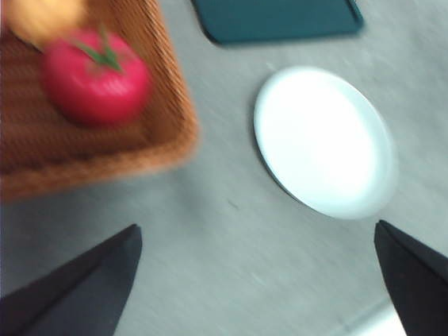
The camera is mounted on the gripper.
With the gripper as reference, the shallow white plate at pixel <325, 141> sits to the right.
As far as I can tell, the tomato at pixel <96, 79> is twenty-eight centimetres from the camera.
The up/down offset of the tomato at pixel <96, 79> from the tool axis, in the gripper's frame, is two centimetres up.
